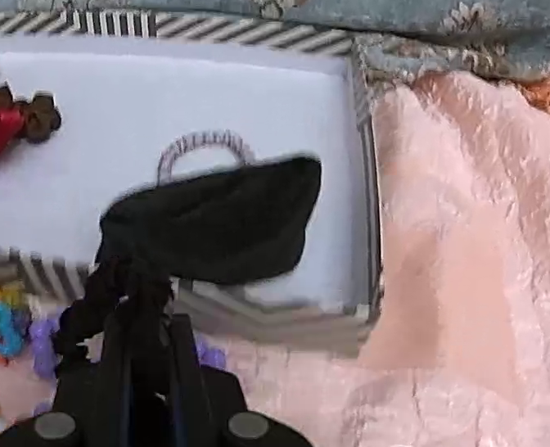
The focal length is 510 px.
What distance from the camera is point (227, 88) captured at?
0.338m

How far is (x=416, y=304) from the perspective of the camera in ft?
0.719

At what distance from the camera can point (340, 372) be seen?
8.03 inches

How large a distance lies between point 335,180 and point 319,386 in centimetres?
12.5

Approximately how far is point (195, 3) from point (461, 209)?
0.254m

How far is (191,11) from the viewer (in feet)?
1.233

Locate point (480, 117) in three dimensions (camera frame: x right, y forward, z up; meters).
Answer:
(0.147, 0.324, 0.069)

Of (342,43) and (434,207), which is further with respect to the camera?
(342,43)

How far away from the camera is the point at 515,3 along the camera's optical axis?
36.5 centimetres

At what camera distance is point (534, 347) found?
0.220 m

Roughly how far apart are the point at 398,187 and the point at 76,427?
22.9 centimetres

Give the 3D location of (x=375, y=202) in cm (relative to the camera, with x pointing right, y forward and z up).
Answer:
(4.6, 22.7, 0.9)

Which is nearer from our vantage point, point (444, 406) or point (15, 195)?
point (444, 406)

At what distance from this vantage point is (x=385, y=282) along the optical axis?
23.5 cm

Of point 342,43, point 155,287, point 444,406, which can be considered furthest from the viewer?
point 342,43

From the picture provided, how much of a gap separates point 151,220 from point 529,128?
248mm

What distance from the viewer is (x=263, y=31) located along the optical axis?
1.116ft

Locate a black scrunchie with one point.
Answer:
[99,306]
